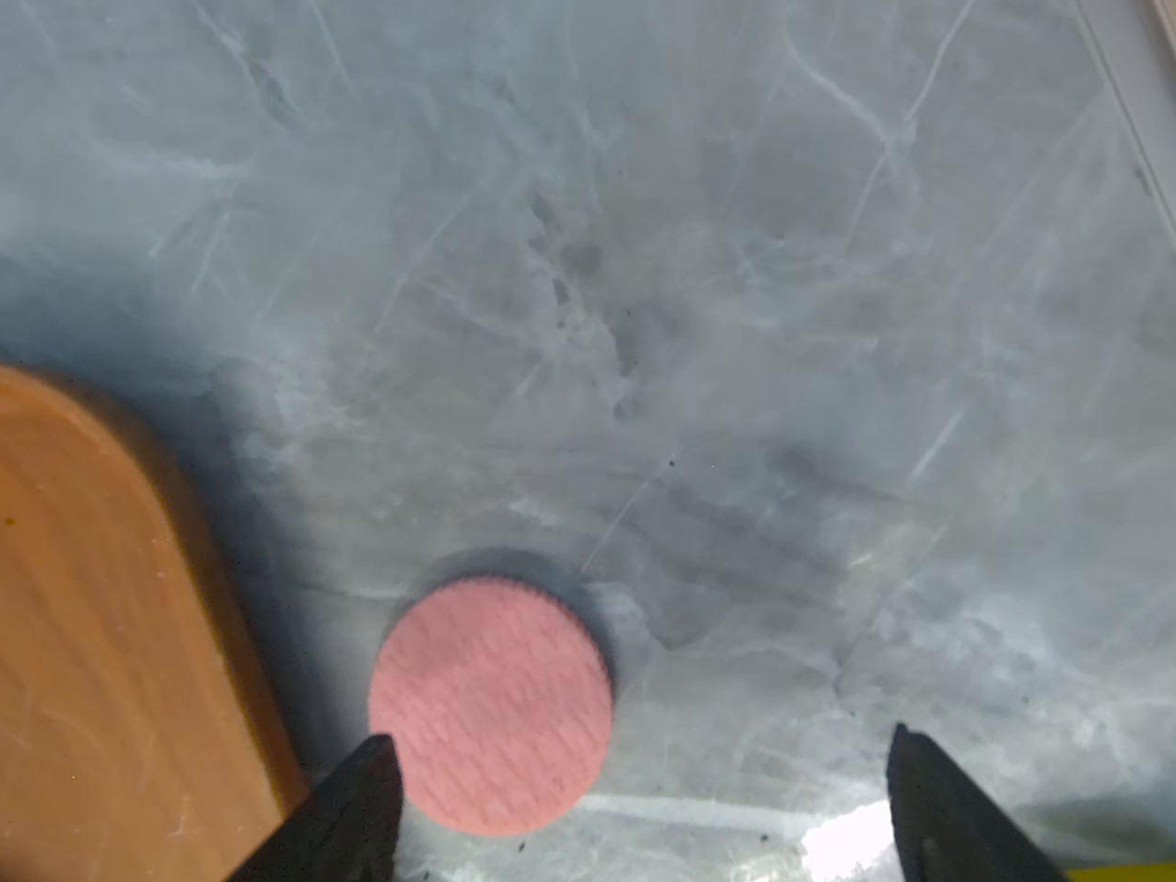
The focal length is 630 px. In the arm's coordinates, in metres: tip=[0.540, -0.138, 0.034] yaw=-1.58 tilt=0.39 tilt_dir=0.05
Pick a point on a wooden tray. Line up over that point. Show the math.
Wooden tray: pixel (30, 745)
Where the gripper would land: (652, 703)
Offset right in the picture ≈ -0.112 m
Offset up in the picture ≈ -0.008 m
Picture right, in the arm's axes = (cos(yaw), sin(yaw)) = (cos(-1.58), sin(-1.58)) = (-0.009, -1.000)
Picture up, in the arm's axes = (-sin(yaw), cos(yaw)) = (1.000, -0.009)
Move = offset right · picture right + offset up · picture up = -0.112 · (-0.009, -1.000) + (-0.008) · (1.000, -0.009) = (-0.007, 0.112) m
Goal = tip + move = (0.540, -0.138) + (-0.007, 0.112) = (0.533, -0.026) m
Distance to move = √((-0.007)² + 0.112²) = 0.112 m
Lined up already (within 0.02 m)? 0.112 ≥ 0.02, so no
